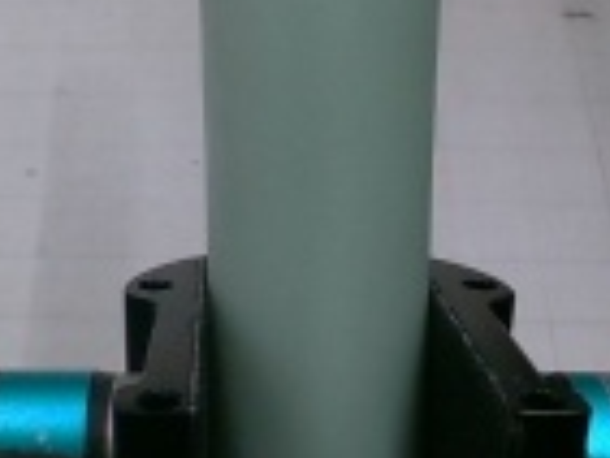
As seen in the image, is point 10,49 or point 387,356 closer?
point 387,356

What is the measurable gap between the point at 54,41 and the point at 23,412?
0.247 m

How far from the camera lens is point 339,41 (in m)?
0.087

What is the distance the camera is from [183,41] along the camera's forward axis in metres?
0.312

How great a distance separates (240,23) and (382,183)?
2.0 centimetres

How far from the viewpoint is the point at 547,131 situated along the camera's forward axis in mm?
305

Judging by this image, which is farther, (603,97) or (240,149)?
(603,97)

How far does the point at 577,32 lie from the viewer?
328 mm

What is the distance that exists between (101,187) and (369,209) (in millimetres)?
204

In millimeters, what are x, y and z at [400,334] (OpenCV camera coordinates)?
(9, 10, 89)

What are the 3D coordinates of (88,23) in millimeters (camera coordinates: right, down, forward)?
(-73, -68, 313)

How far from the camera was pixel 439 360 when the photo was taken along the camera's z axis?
8.8 cm

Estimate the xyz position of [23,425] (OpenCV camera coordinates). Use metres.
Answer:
(-0.025, 0.017, 0.081)

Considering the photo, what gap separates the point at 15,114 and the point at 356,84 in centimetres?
22.7

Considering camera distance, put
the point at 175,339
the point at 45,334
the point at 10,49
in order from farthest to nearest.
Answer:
1. the point at 10,49
2. the point at 45,334
3. the point at 175,339

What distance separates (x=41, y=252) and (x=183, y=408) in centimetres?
20.4

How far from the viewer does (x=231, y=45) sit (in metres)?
0.090

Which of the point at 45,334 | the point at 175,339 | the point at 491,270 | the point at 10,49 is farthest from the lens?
the point at 10,49

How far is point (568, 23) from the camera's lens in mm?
330

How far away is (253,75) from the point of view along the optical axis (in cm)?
8.9

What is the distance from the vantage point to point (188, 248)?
0.888 feet

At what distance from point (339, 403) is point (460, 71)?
0.794 feet
